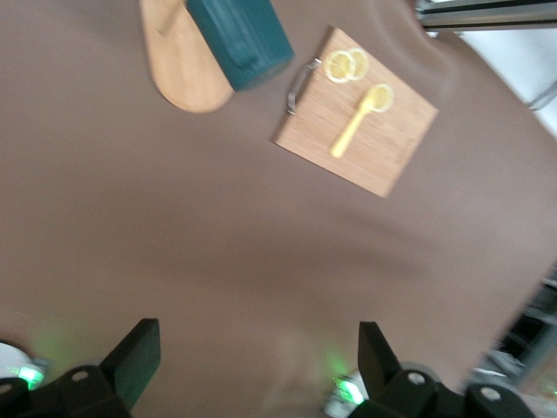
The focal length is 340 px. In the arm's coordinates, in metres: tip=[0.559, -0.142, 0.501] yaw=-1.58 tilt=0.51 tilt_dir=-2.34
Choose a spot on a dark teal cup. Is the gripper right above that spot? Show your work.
Dark teal cup: pixel (244, 35)
Where the gripper would land: (164, 138)
Error right in the image ≈ 0.070 m
Error up in the image ≈ 0.145 m
Image right, in the arm's axes = (cos(yaw), sin(yaw)) = (cos(-1.58), sin(-1.58)) = (-0.009, -1.000)
Image up, in the arm's axes = (-sin(yaw), cos(yaw)) = (1.000, -0.009)
Move = error right × image right + error up × image up = 0.070 × (-0.009, -1.000) + 0.145 × (1.000, -0.009) = (0.144, -0.071) m
New position = tip + move = (0.559, -0.142) + (0.144, -0.071) = (0.703, -0.213) m
Distance to move = √(0.144² + (-0.071)²) = 0.161 m
Lined up (within 0.02 m)? 0.161 ≥ 0.02, so no
